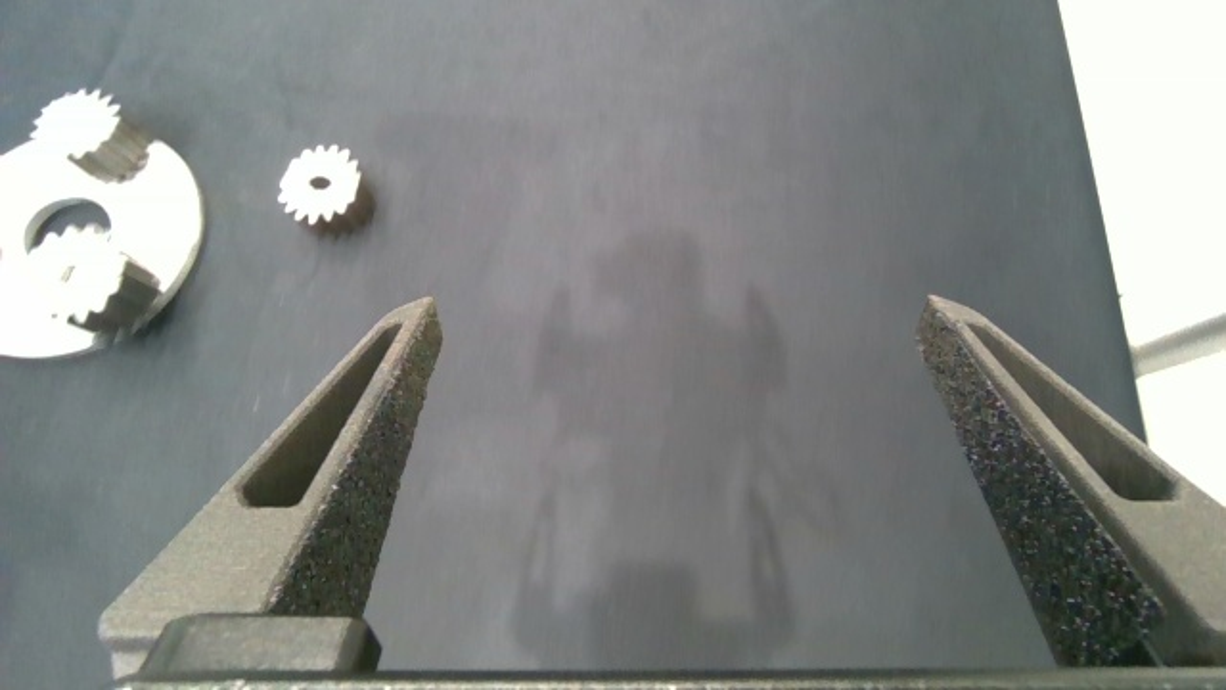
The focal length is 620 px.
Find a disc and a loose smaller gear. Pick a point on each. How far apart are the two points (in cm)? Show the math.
Disc: pixel (169, 215), depth ≈ 35.0 cm
Loose smaller gear: pixel (322, 188), depth ≈ 34.0 cm
Offset in the image plane ≈ 9.3 cm
Depth offset = 35.0 − 34.0 = 1.0 cm
Total distance = √(offset in the image plane² + depth offset²) = √(9.3² + 1.0²) = 9.4 cm
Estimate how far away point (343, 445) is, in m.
0.086
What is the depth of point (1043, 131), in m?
0.378
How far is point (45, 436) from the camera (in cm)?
31.9
